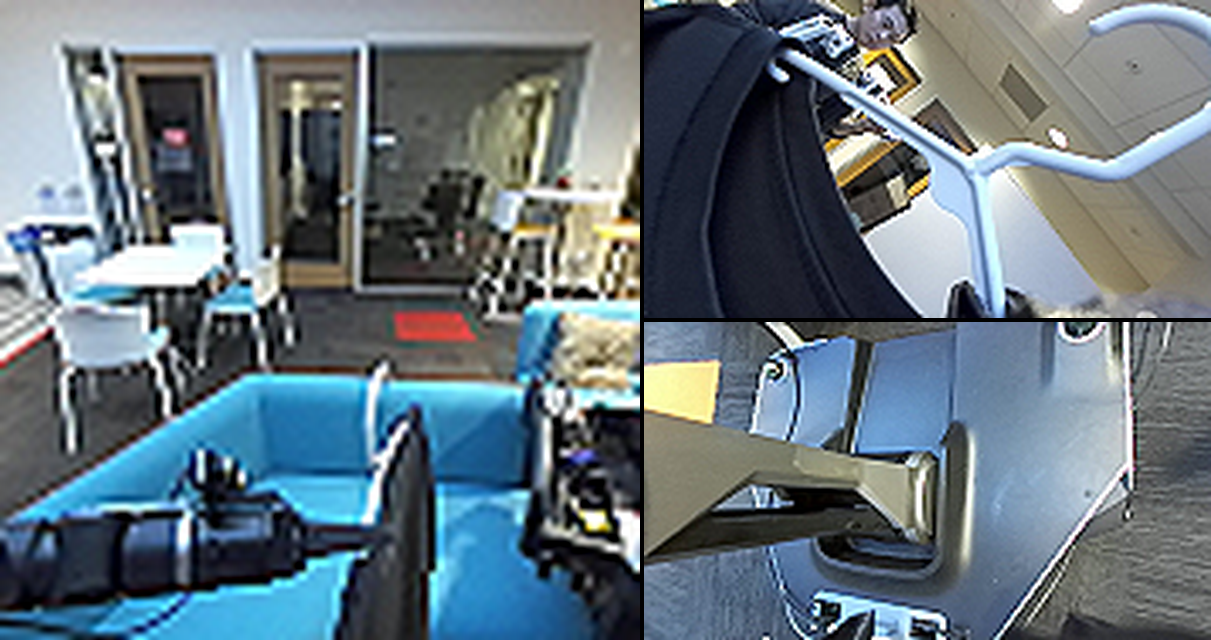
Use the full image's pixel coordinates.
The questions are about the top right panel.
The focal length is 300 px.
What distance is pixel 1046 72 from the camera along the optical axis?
2558mm

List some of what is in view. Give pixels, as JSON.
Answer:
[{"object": "hanger", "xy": [983, 171]}, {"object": "black garment", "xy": [730, 188]}]
